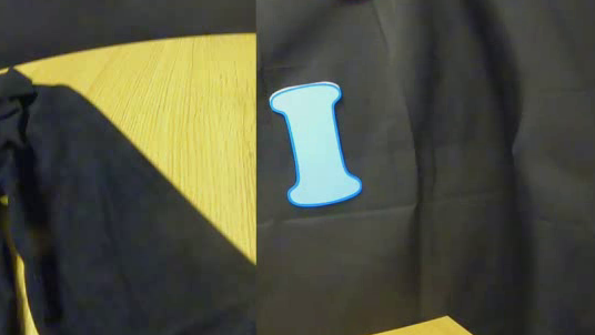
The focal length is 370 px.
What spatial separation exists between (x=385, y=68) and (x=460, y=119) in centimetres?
22.1

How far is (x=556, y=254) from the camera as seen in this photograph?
75.5cm

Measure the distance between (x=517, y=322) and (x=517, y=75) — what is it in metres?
0.748

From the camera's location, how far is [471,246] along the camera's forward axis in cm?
79.1

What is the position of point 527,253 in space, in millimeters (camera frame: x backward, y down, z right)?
(-813, 212, 622)

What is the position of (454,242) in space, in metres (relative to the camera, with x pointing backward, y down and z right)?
(-0.785, 0.177, 0.371)

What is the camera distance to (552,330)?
0.726m

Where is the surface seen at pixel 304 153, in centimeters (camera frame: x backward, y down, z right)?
(-77.7, -3.5, 1.6)

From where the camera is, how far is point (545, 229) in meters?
0.790

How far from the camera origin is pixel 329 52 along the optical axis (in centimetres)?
82.7

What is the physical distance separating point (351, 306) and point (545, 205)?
592mm

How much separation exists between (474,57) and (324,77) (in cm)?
42.0

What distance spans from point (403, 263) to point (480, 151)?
0.367m

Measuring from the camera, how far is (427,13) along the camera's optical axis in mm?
843

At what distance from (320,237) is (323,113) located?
303 mm

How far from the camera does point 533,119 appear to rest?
0.825m

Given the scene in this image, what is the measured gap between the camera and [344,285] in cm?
73.9

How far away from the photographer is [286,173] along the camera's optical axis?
76.6 centimetres
